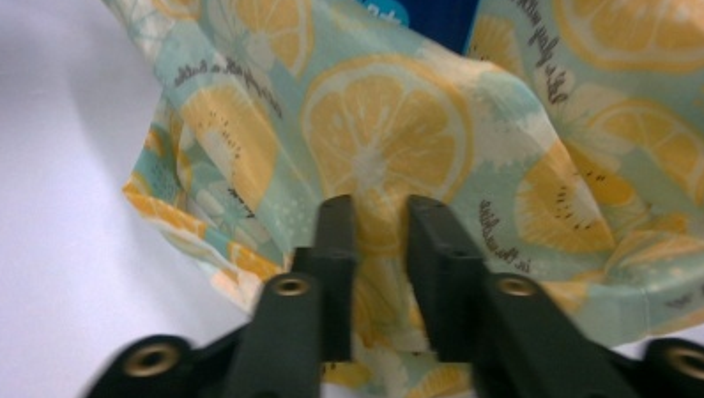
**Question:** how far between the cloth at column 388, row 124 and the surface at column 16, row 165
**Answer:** 200 mm

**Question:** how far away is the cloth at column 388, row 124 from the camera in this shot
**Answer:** 91 mm

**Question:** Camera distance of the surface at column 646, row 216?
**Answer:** 119 mm

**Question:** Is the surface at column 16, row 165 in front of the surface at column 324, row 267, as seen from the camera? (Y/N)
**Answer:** N

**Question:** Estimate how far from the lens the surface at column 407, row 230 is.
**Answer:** 97 mm

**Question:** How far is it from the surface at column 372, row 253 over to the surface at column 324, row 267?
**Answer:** 30 mm

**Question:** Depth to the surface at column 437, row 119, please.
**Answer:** 91 mm

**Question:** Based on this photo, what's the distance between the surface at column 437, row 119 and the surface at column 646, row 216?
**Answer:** 80 mm

